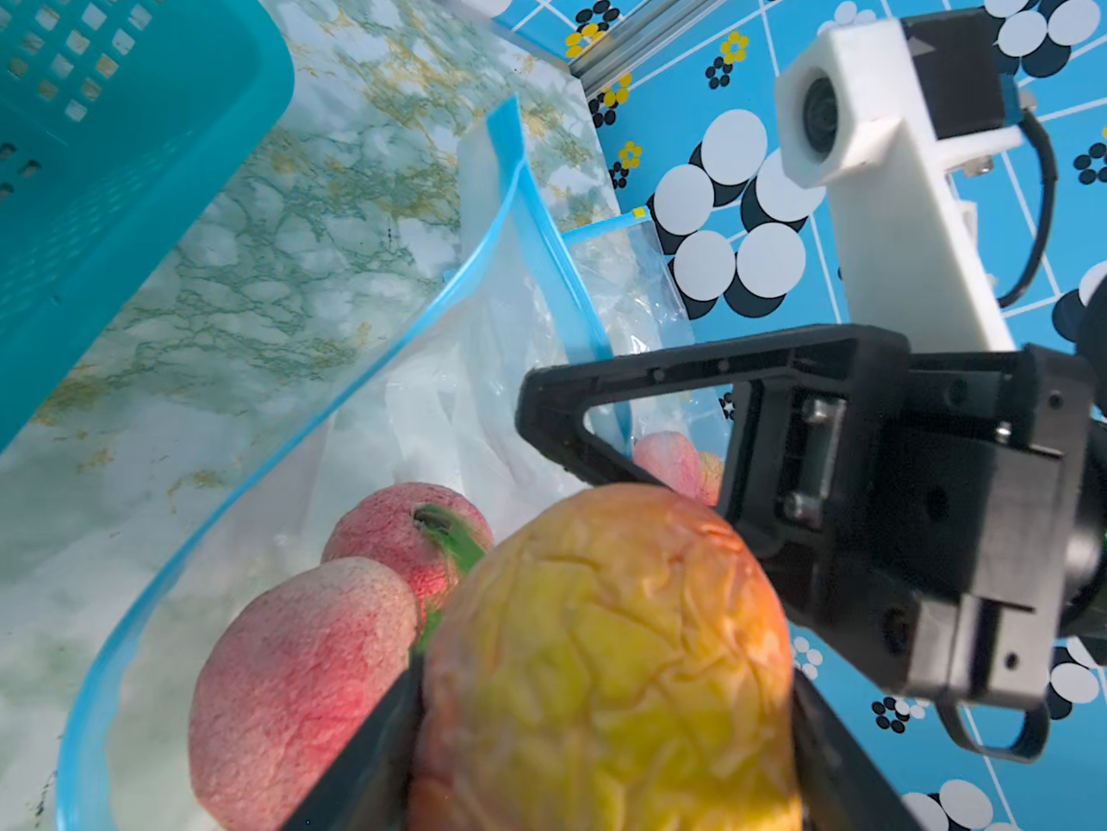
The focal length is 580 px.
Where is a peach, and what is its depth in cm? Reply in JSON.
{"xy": [606, 710], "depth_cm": 7.4}
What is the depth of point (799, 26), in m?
0.618
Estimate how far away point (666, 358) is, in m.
0.138
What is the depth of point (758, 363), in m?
0.138
